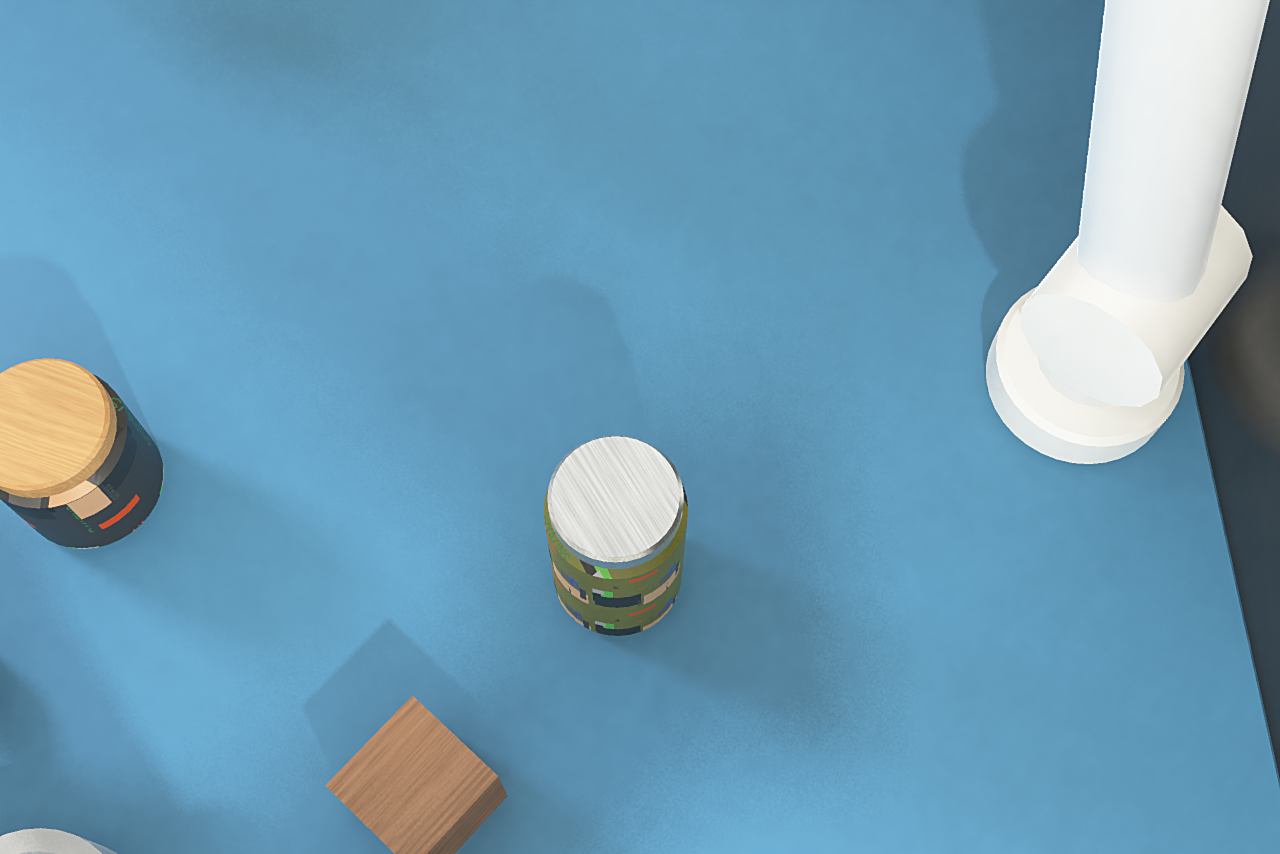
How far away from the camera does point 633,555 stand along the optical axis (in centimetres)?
71.2

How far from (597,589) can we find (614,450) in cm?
7.2

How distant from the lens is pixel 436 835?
28.80 inches

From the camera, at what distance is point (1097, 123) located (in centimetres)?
67.2

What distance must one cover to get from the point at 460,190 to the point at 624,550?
328mm

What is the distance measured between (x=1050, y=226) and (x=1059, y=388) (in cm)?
13.6

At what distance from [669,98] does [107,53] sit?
37.0cm

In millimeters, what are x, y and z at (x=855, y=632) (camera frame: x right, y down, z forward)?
(120, 115, 834)

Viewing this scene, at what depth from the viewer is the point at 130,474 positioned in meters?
0.81

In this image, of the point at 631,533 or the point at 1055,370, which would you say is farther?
the point at 1055,370

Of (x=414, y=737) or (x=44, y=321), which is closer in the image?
(x=414, y=737)

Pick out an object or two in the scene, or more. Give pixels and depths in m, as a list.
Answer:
- jar (616, 533): 0.716 m

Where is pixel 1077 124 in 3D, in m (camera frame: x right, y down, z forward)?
(0.282, -0.195, 0.965)

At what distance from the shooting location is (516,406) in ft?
2.91

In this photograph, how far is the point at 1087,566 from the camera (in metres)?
0.85

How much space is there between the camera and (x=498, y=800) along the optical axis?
2.579ft

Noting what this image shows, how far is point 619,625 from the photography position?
80.7 centimetres
